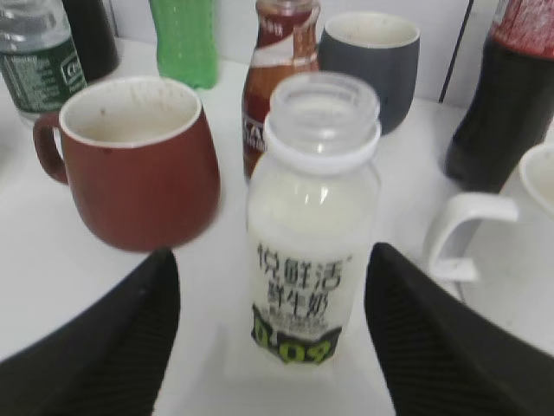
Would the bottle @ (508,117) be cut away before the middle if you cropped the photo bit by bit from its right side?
Yes
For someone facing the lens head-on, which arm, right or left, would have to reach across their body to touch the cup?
Left
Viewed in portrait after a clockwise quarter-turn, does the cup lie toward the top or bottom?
Top
